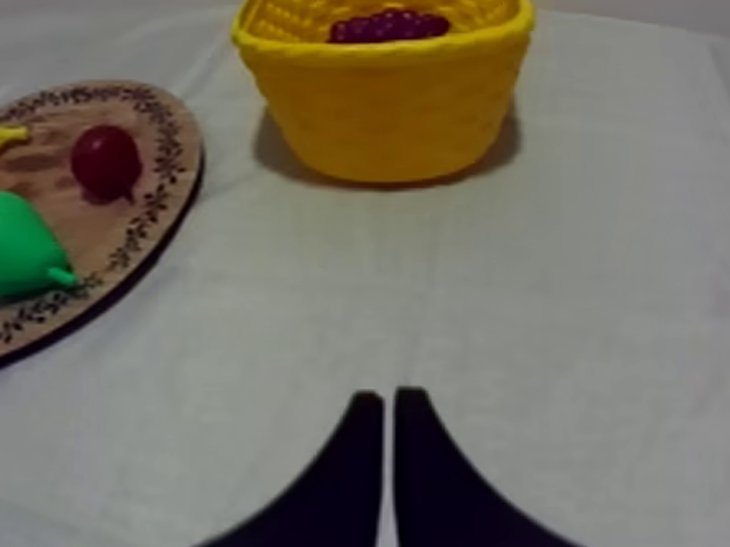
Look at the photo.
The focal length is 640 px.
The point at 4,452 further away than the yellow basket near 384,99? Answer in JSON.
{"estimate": false}
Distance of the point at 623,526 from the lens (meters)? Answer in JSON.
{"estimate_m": 0.243}
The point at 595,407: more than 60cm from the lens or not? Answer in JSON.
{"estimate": false}
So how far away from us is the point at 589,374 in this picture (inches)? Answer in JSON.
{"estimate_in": 11.7}
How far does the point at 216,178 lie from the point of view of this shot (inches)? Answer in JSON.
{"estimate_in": 16.6}
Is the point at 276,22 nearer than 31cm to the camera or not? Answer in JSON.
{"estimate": false}
